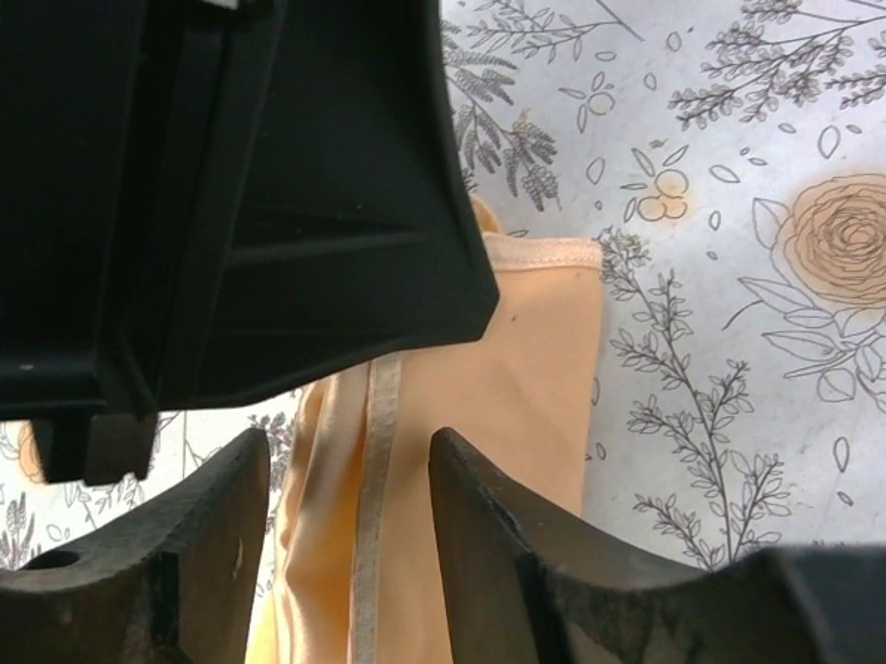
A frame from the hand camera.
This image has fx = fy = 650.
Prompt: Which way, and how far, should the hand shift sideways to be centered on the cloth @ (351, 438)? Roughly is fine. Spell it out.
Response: one millimetre right

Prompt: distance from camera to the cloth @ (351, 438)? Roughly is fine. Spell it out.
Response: one hundred fifty millimetres

